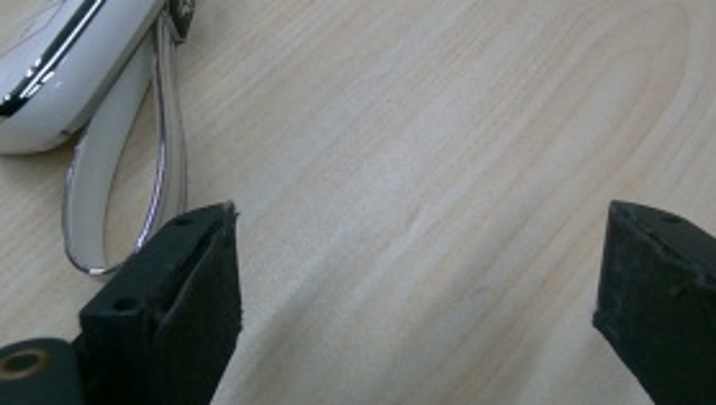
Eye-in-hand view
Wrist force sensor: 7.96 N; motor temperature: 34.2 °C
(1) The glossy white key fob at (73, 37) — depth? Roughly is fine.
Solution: 12 cm
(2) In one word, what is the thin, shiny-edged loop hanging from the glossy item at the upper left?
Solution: Strap
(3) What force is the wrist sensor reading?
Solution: The wrist force sensor reads 7.96 N.
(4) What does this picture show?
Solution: Two black gripper jaws are open above a pale wood-grain surface, with a glossy white and chrome item with a looped band at the upper left.
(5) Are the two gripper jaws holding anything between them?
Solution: No, nothing.
